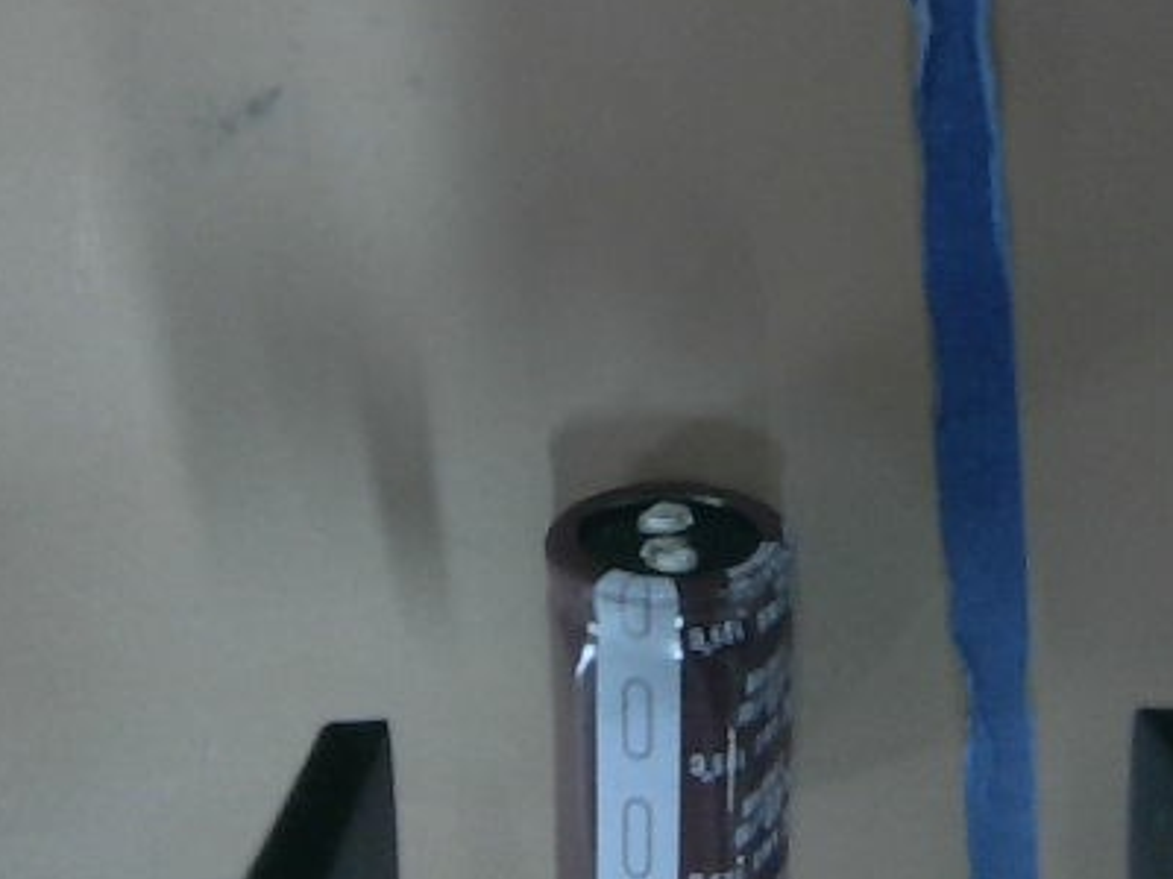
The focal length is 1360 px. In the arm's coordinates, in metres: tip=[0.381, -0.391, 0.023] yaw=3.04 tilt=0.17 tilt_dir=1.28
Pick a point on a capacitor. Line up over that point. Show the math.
Capacitor: pixel (670, 575)
Spot straight below the gripper: (752, 760)
Error right in the picture: about -0.010 m
Error up in the picture: about 0.024 m
Picture right, in the arm's axes = (cos(yaw), sin(yaw)) = (cos(3.04), sin(3.04)) = (-0.995, 0.101)
Picture up, in the arm's axes = (-sin(yaw), cos(yaw)) = (-0.101, -0.995)
Move = error right * picture right + error up * picture up = -0.010 * (-0.995, 0.101) + 0.024 * (-0.101, -0.995) = (0.008, -0.025) m
Goal = tip + move = (0.381, -0.391) + (0.008, -0.025) = (0.389, -0.416) m
Distance to move = sqrt(0.008^2 + (-0.025)^2) = 0.026 m
Already lined up (within 0.02 m)? 0.026 >= 0.02, so no
